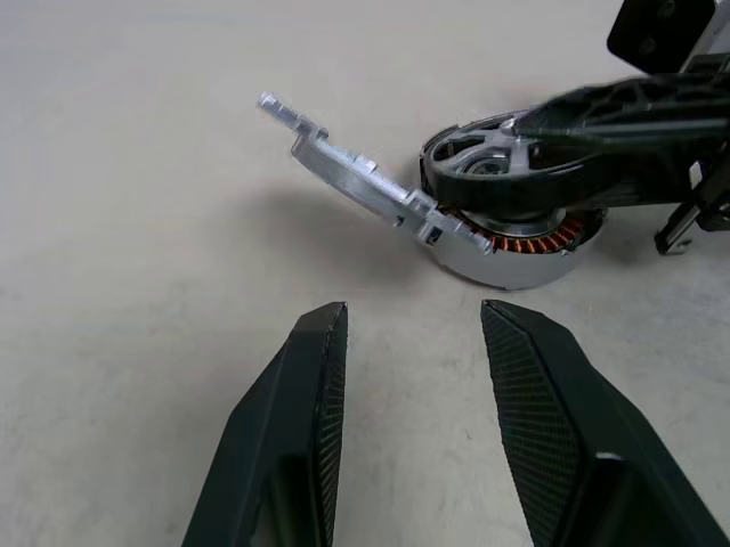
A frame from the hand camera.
What is the distance between the camera and the surface at (495, 258) (inches)? Tell me briefly.
About 7.0 in.
What is the distance between the camera and the motor housing at (519, 244) (inches)? Tell me briefly.
About 6.8 in.
What is the distance between the camera and the spoked rotor at (485, 154) (inches)? Tell me briefly.
About 6.4 in.
What is the distance between the camera and the lid at (355, 184) (inches)? Tell me briefly.
About 5.4 in.
